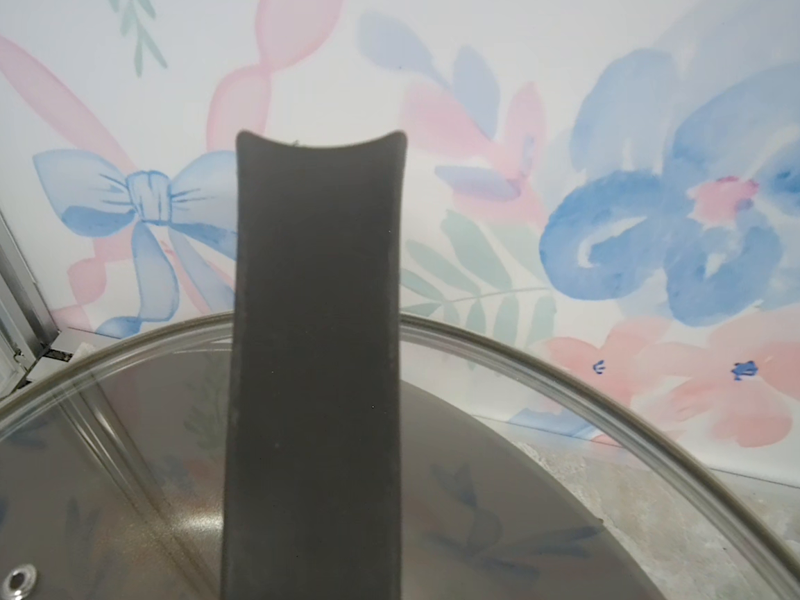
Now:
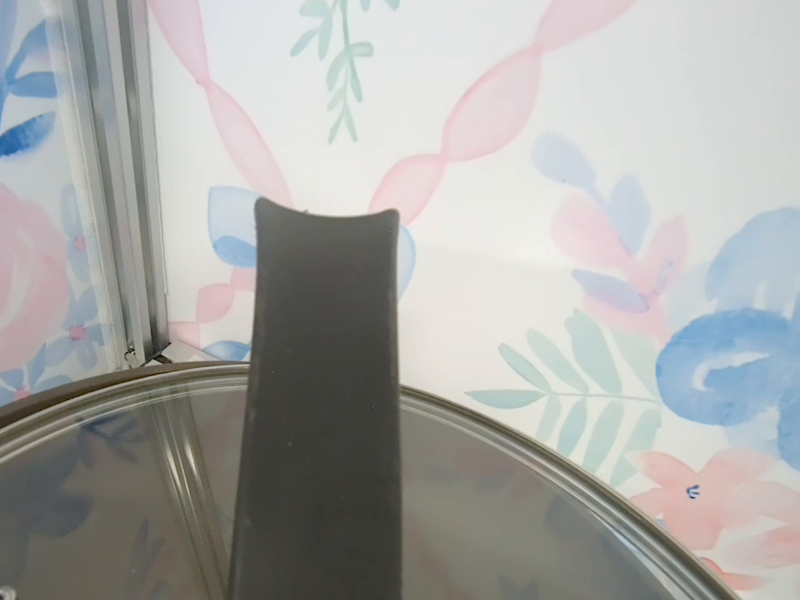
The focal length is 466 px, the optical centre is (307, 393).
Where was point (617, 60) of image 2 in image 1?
out of view
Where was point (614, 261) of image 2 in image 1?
[474, 149]
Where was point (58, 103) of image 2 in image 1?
out of view
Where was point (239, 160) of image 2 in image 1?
[50, 117]
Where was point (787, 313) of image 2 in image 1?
[657, 169]
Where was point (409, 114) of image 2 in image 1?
[213, 22]
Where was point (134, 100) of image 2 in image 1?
out of view
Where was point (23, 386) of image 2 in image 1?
out of view
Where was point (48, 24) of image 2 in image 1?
out of view
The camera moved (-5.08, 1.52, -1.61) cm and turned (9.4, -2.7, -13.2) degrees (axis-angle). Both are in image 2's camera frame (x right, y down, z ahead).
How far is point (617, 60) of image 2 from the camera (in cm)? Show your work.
In image 1: out of view, so can't triangulate
Depth ~ 19.1 cm
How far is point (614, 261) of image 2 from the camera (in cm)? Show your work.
In image 1: (474, 149)
Lens distortion: small, but non-square pixels can throw off triangulation
Depth ~ 22.9 cm
